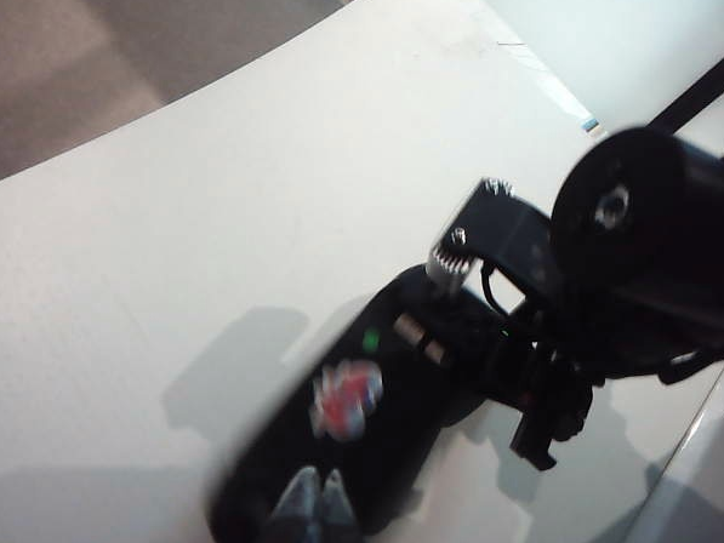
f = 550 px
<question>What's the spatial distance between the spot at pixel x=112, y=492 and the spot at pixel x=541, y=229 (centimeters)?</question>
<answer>26.7 centimeters.</answer>
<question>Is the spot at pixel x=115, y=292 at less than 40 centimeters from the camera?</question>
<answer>Yes.</answer>
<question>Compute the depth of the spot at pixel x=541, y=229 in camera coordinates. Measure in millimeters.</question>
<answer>287 millimeters.</answer>
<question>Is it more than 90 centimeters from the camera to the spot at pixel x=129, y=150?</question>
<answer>No.</answer>
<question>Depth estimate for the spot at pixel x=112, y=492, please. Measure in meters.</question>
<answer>0.298 meters.</answer>
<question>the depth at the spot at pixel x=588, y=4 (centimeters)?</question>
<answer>123.5 centimeters.</answer>
